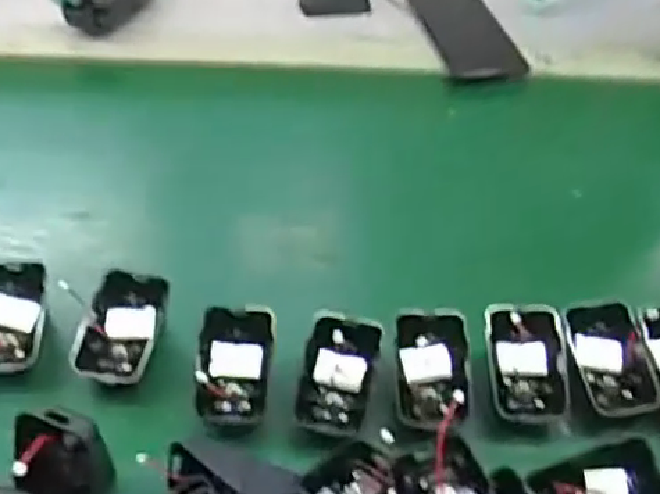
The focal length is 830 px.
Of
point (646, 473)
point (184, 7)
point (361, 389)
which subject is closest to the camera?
point (646, 473)

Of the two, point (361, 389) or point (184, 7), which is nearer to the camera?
point (361, 389)

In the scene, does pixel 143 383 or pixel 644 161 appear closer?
pixel 143 383

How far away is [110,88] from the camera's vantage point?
75.1cm

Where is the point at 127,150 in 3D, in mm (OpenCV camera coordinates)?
(-188, -89, 764)

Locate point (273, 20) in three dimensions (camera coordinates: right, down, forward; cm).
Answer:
(-5.5, -22.0, 80.6)

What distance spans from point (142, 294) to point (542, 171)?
1.124 ft

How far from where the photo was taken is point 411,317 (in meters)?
0.49

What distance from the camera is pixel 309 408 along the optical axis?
482 millimetres

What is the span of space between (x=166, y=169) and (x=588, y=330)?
41.9 centimetres

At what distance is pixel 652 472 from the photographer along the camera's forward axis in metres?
0.42

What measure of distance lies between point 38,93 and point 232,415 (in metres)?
0.42

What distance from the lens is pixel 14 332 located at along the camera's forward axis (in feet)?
1.62

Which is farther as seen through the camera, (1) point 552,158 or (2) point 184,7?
(2) point 184,7

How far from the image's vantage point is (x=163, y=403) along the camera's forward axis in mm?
484

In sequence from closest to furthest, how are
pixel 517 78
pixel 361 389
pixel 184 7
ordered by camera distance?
pixel 361 389, pixel 517 78, pixel 184 7

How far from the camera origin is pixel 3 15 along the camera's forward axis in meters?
0.80

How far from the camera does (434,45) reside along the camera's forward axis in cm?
78.0

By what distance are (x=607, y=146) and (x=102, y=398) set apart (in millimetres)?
427

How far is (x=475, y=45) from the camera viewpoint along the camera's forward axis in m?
0.77

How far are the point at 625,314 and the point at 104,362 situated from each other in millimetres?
318

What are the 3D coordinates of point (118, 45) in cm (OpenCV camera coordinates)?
(-19.4, -18.6, 76.1)

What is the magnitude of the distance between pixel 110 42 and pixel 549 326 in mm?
486
